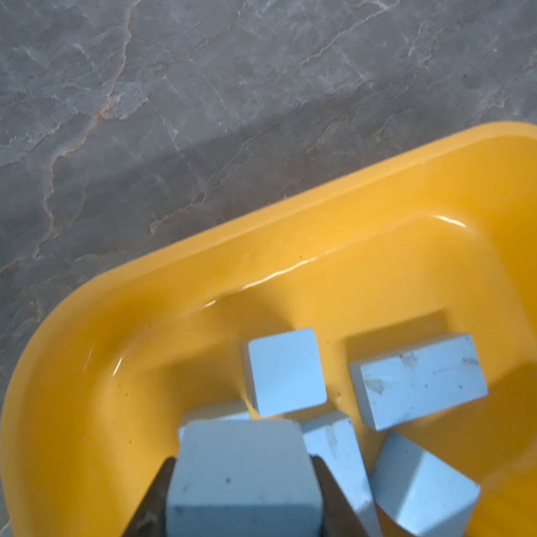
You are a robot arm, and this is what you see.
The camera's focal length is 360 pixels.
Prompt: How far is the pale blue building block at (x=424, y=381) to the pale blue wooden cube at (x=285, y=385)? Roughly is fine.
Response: ~72 mm

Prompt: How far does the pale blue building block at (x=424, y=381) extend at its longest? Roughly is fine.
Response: ~62 mm

